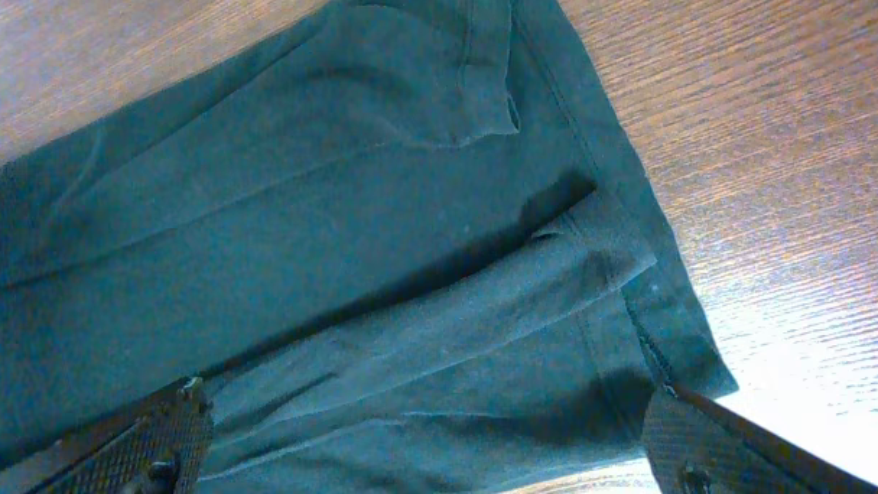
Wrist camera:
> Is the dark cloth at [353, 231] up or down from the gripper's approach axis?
Move the gripper down.
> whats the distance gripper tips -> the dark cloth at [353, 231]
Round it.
Something like 18 centimeters.
